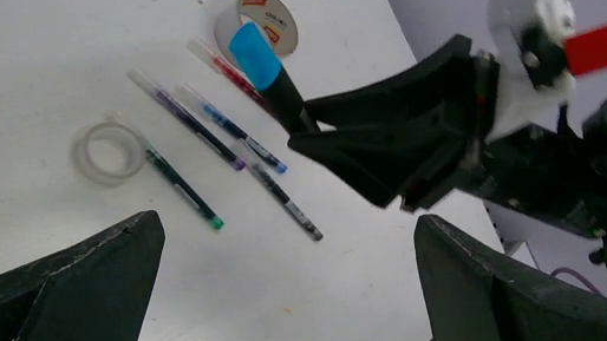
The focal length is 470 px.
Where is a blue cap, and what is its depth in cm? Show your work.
Location: (249, 47)
Opposite edges: (238, 30), (272, 82)
Apparent size = sqrt((272 - 238)^2 + (82 - 30)^2) = 62 px
Physical size ≈ 3.5 cm
Distance = focal length * physical size / apparent size = 470 * 3.5 / 62 = 26.5 cm
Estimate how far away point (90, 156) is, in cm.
38.2
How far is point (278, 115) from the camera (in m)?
0.291
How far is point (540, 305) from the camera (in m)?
0.075
